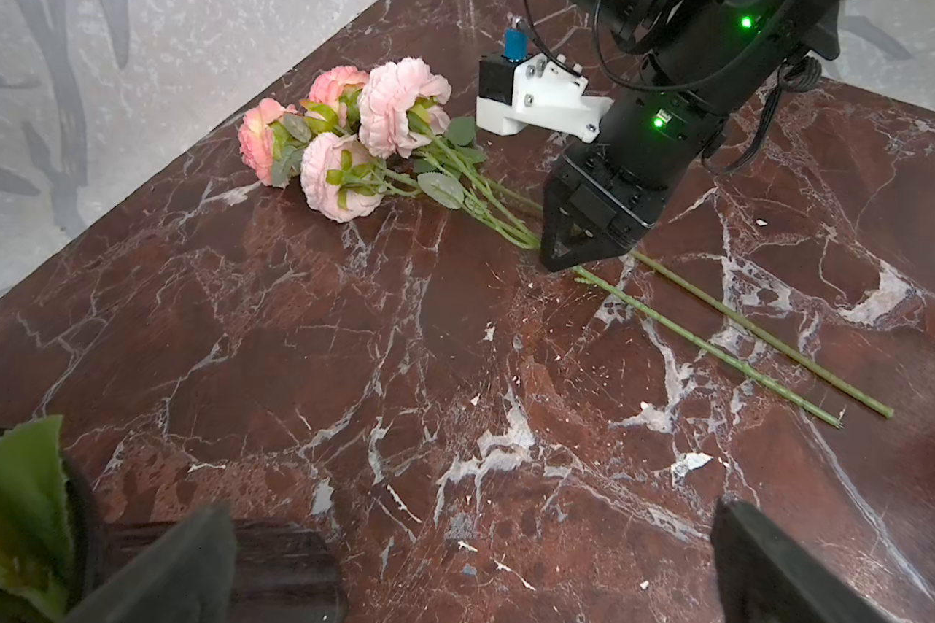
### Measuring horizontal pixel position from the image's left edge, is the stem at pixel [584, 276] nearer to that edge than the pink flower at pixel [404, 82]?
No.

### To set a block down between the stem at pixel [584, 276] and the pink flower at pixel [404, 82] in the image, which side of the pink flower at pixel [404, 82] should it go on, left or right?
Right.

